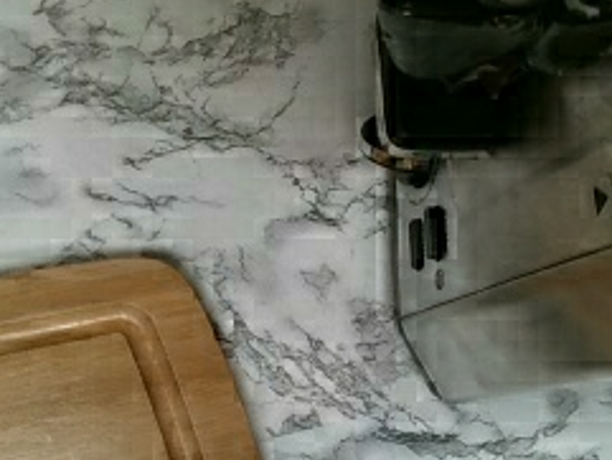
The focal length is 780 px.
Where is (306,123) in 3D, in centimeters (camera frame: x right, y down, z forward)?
(0.0, -4.0, 29.3)

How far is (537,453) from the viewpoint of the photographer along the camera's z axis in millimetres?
282

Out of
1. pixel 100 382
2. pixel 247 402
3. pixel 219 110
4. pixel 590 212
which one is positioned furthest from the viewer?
pixel 219 110

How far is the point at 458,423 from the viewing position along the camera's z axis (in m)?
0.28

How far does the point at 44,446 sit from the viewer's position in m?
0.23

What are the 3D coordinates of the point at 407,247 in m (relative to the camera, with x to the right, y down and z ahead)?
(0.033, 0.006, 0.250)

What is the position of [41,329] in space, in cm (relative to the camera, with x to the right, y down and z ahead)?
(-8.0, 3.0, 24.3)

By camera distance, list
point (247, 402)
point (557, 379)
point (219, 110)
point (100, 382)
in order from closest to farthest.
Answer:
point (557, 379)
point (100, 382)
point (247, 402)
point (219, 110)

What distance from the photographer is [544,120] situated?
169 millimetres

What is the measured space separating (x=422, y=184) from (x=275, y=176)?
67mm

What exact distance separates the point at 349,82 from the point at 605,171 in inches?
6.42

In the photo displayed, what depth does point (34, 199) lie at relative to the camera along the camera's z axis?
0.27 m

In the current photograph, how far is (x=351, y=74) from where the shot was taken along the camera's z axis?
301 millimetres

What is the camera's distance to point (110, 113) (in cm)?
28.0

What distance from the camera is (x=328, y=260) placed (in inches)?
11.15

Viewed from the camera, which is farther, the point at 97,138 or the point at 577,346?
the point at 97,138

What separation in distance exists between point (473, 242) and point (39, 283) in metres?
0.13

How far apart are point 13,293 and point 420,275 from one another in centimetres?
12.4

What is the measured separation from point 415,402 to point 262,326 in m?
0.06

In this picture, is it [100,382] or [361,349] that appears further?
[361,349]

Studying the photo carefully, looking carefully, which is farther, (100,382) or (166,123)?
(166,123)

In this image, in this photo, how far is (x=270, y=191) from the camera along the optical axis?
28.5cm

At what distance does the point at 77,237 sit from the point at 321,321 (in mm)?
88
